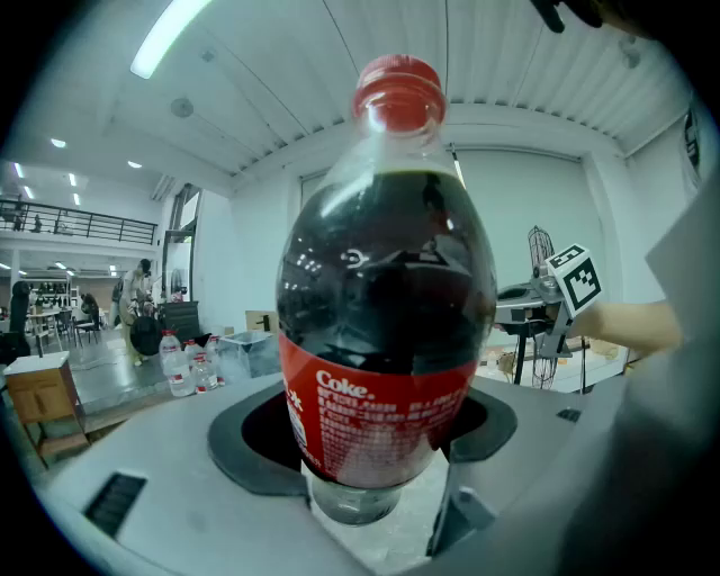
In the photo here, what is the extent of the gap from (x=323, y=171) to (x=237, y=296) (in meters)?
1.799

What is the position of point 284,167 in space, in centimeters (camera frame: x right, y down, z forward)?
(-90.9, -140.4, 162.1)

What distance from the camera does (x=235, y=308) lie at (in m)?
1.833

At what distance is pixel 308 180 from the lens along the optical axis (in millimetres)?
1751

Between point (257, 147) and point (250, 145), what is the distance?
83mm

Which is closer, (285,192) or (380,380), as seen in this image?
(380,380)

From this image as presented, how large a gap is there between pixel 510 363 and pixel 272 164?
314.0 cm

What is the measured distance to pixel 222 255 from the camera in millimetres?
1935

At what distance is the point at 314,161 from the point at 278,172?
0.471 metres

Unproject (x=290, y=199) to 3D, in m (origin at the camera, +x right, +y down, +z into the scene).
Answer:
(-0.775, -0.957, 1.635)

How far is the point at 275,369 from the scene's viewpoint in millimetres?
1302

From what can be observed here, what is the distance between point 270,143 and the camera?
4.628 feet

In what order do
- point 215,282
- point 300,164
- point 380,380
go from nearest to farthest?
point 380,380 → point 300,164 → point 215,282

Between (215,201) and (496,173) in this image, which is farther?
(215,201)

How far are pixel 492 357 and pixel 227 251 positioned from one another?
318.2 centimetres

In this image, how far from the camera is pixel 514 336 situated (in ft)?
3.892

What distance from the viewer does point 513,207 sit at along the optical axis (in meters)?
1.165

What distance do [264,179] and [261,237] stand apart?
77.6cm

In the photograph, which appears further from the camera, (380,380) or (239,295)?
(239,295)

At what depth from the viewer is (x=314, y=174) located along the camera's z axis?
5.602 ft

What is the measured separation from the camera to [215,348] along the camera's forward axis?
1.300 m

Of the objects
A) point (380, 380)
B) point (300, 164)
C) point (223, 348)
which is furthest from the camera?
point (300, 164)

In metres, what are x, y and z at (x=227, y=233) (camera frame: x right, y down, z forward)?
(-1.832, -0.746, 1.899)
